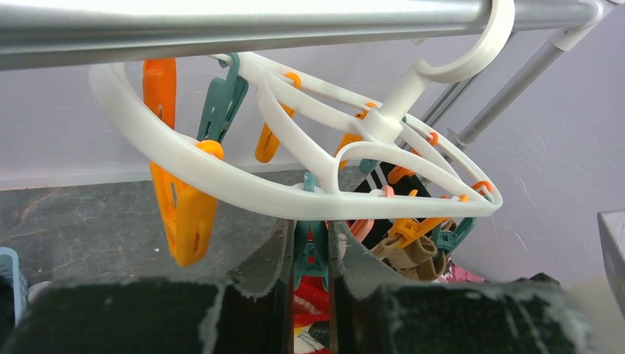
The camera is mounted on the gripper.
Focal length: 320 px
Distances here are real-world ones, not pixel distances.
How long would a straight line from pixel (385,51) to pixel (545,46) be? Reply in plain English. -> The direct distance between pixel (385,51) and pixel (545,46) works out to 0.324 m.
how far away is pixel (388,89) from the camera in this shot
Reply in plain English. -> The camera depth at pixel (388,89) is 0.706 m.
In terms of distance from the camera, does pixel (545,46) exceed pixel (385,51)? (yes/no) -> No.
For this image, is pixel (336,261) less than 0.15 m away from the camera? (yes/no) -> Yes.
Estimate the real-world distance between pixel (388,89) and pixel (435,245). Reply in plain English. -> Between pixel (388,89) and pixel (435,245), the distance is 0.533 m.
What's the distance to pixel (188,307) from the camera position? Reply in plain English. -> The distance from the camera to pixel (188,307) is 0.031 m.
Along the viewing direction, how far away is pixel (435,245)? Reply in plain English. -> The distance between the lens and pixel (435,245) is 0.239 m.
